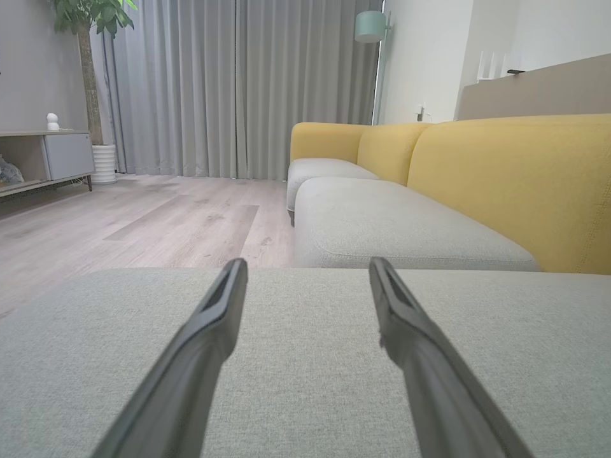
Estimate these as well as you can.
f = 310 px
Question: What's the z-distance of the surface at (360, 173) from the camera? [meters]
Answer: 1.93

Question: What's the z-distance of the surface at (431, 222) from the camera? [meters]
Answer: 0.83

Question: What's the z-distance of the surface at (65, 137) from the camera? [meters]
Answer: 2.25

